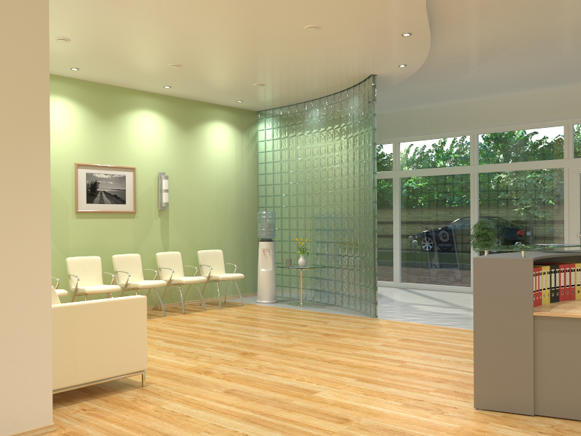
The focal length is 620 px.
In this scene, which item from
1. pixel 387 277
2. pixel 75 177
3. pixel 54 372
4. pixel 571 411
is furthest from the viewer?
pixel 387 277

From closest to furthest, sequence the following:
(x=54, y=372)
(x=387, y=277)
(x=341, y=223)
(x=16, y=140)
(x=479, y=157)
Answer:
1. (x=16, y=140)
2. (x=54, y=372)
3. (x=341, y=223)
4. (x=479, y=157)
5. (x=387, y=277)

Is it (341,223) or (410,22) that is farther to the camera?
(341,223)

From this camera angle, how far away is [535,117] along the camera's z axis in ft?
34.6

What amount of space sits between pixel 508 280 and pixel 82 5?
4.43 m

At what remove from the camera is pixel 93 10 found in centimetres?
586

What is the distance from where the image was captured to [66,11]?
5.87m

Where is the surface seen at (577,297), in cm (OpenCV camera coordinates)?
(226, 62, 490)

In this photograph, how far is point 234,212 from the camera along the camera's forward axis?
10878 mm

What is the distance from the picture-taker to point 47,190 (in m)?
3.95

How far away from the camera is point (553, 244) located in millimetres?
4996

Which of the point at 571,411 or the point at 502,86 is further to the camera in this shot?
the point at 502,86

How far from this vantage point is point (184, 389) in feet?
16.2

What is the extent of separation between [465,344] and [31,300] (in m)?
4.61

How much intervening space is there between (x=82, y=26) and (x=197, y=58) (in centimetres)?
161

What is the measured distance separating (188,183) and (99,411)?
238 inches

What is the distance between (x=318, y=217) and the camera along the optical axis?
10.2 metres

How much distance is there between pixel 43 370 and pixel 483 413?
117 inches

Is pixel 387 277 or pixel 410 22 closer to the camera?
pixel 410 22

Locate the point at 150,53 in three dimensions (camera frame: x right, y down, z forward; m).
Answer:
(-1.67, -1.96, 7.36)

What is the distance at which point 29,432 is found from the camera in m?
3.83

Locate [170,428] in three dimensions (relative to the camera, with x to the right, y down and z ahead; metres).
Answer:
(-0.78, 1.37, 4.00)

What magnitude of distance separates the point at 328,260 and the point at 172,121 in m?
3.34
